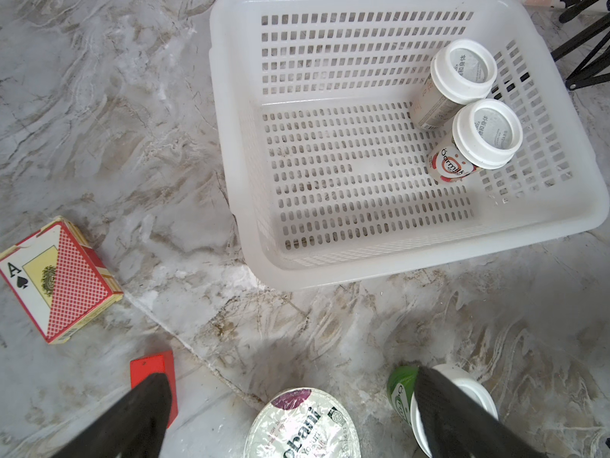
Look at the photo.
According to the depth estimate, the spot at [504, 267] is 337 mm from the camera.
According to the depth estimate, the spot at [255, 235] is 187 mm from the camera.
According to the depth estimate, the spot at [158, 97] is 310 mm from the camera.
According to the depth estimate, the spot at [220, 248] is 278 mm from the camera.
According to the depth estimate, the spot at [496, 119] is 278 mm from the camera.
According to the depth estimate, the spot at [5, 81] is 282 mm from the camera.
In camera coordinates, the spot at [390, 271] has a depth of 194 mm.
